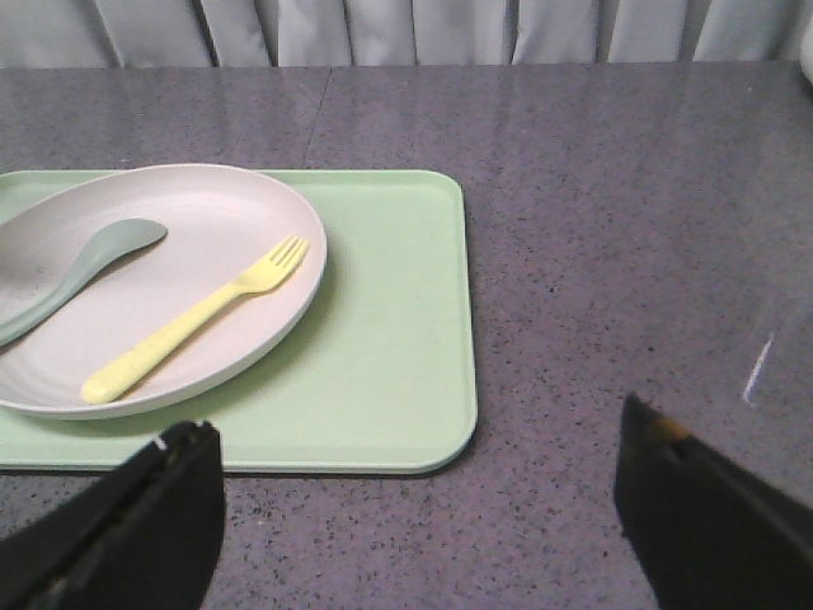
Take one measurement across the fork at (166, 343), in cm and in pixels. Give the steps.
Actual size ≈ 15.8 cm
Edge pixels: (87, 399), (309, 243)
Apparent size = √((309 − 87)² + (399 − 243)²) = 271 px
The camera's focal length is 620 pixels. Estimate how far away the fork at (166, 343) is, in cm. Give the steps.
Distance from the camera = focal length × actual size / apparent size = 620 × 15.8 / 271 = 36.1 cm
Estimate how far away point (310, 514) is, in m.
0.29
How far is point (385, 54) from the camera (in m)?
0.68
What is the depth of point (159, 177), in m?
0.46
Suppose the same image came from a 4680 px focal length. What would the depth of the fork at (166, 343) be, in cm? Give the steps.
Distance from the camera = focal length × actual size / apparent size = 4680 × 15.8 / 271 = 272.9 cm
